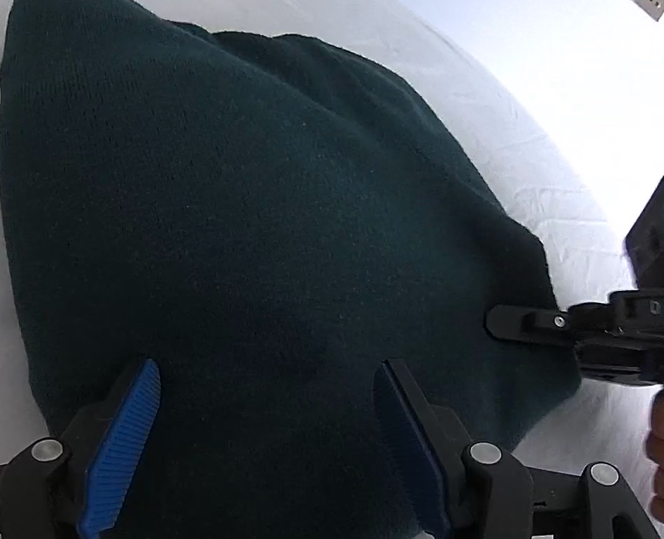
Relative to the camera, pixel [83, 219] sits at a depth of 12.1 centimeters.
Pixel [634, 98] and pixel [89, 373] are 166.5 centimeters apart.
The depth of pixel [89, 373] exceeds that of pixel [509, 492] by 4.0 centimeters.
